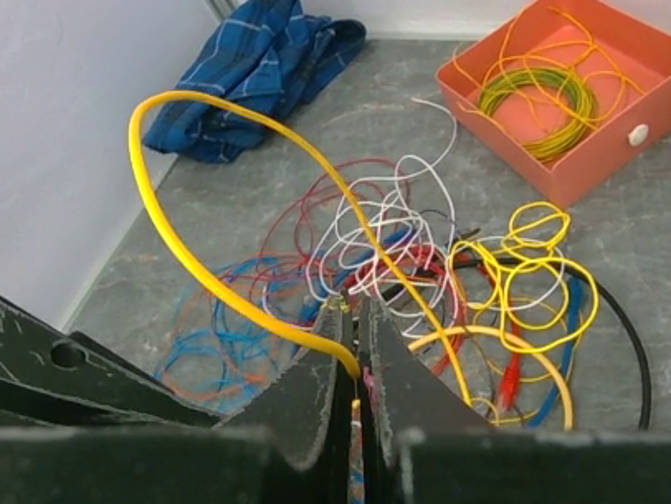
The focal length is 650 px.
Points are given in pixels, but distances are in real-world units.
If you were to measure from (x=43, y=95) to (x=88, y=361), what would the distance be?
27.13 inches

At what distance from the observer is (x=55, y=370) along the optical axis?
0.18 meters

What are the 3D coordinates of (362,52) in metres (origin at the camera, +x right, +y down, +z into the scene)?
(0.036, -0.264, 0.842)

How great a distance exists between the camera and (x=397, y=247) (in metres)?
0.64

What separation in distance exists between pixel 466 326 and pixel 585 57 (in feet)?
1.12

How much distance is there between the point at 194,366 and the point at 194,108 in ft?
0.99

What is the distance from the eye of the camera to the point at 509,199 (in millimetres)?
629

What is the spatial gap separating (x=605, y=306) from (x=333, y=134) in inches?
15.04

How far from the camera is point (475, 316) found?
570 mm

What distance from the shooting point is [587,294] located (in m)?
0.55

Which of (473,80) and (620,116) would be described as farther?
(473,80)

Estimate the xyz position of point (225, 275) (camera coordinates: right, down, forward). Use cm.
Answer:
(-12.0, 2.5, 71.9)

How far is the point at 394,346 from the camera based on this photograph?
0.11 m

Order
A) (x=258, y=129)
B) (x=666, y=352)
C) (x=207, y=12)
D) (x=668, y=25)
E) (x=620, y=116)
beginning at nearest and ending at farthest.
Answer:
(x=666, y=352) → (x=620, y=116) → (x=668, y=25) → (x=258, y=129) → (x=207, y=12)

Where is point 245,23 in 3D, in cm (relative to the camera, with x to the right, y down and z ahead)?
(-11.6, -29.4, 82.5)

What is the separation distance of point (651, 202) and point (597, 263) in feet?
0.26

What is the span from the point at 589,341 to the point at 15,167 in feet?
2.14

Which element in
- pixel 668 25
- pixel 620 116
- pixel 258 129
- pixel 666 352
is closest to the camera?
pixel 666 352

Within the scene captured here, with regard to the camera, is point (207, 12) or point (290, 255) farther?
point (207, 12)

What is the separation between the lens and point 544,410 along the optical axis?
50.3 centimetres

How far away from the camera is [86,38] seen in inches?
31.61

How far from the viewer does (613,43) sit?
0.67m
